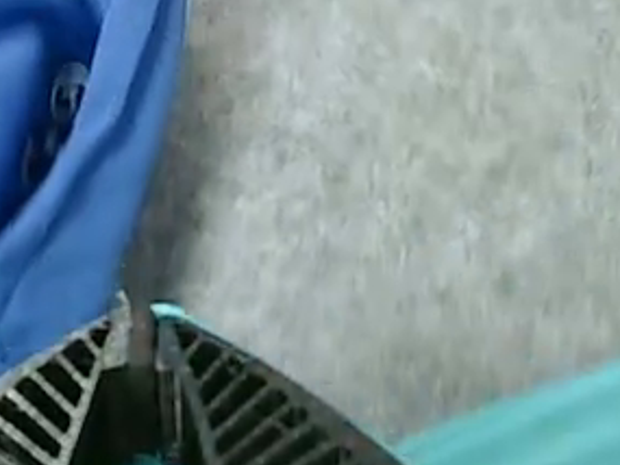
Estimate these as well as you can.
Which object, the spot at (1, 200) or the spot at (416, 440), has more distance to the camera? the spot at (416, 440)
Which object, the spot at (33, 142) or the spot at (612, 94), has more distance to the camera? the spot at (612, 94)
Which object, the spot at (131, 277) or the spot at (401, 14), has more distance to the camera? the spot at (401, 14)
At what distance from the camera does the spot at (159, 55) appear? 8.5 in
how far is the spot at (131, 277) from the spot at (159, 55) in real life 2.3 in
If you stretched a string from the spot at (33, 142) straight to the spot at (401, 14), how long would it be? 4.6 in
